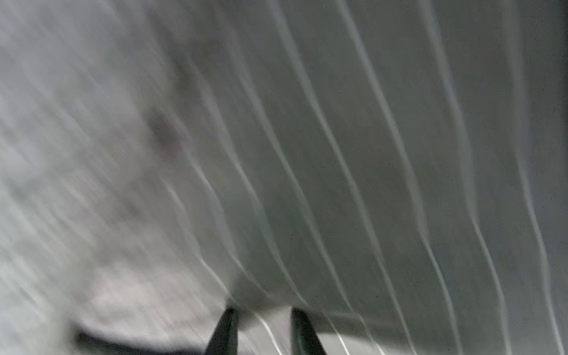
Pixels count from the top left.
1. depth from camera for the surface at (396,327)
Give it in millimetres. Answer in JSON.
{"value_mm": 94}
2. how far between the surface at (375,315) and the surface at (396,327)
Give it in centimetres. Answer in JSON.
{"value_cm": 0.8}
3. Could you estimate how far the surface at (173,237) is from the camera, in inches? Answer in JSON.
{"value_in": 3.4}
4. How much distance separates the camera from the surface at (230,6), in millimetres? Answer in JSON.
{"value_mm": 60}
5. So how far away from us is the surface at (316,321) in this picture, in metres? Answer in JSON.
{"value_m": 0.095}
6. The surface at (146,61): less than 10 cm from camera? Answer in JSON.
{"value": true}
